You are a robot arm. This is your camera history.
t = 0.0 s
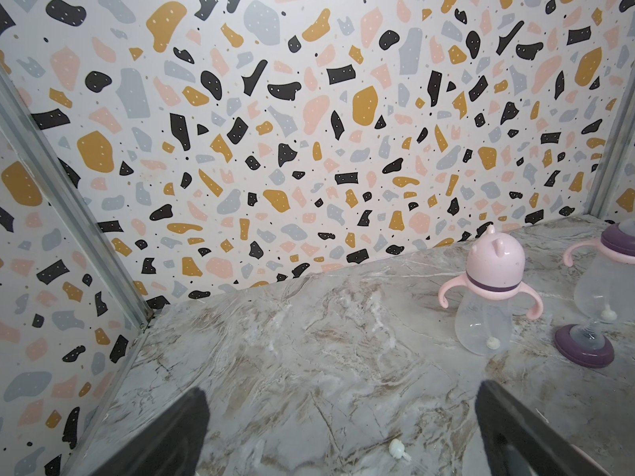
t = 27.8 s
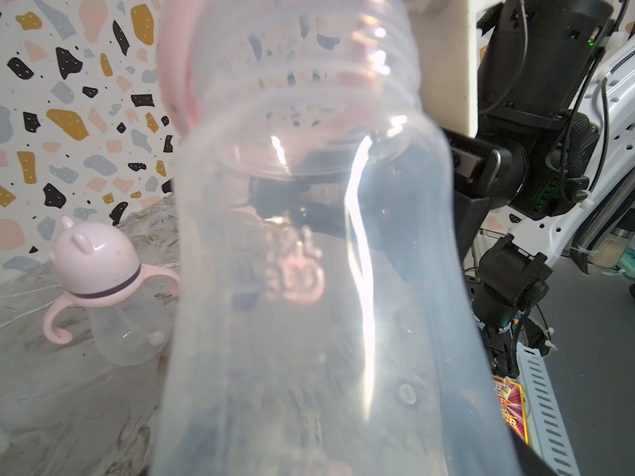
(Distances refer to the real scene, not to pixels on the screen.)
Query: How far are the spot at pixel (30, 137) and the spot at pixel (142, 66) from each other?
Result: 0.249 m
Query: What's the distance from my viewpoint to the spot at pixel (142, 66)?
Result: 0.609 m
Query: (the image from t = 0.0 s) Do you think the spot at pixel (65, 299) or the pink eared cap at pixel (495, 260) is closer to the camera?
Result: The pink eared cap at pixel (495, 260)
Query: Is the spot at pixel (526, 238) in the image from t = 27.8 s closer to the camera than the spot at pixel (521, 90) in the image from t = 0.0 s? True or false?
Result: True
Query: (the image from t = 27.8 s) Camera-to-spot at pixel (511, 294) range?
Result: 0.348 m
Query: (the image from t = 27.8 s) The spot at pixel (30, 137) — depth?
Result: 0.478 m
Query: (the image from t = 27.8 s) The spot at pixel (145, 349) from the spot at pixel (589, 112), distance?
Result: 0.553 m
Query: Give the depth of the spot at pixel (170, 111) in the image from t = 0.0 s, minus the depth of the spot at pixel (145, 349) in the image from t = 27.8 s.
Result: 0.129 m
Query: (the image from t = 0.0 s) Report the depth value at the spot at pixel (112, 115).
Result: 0.494 m
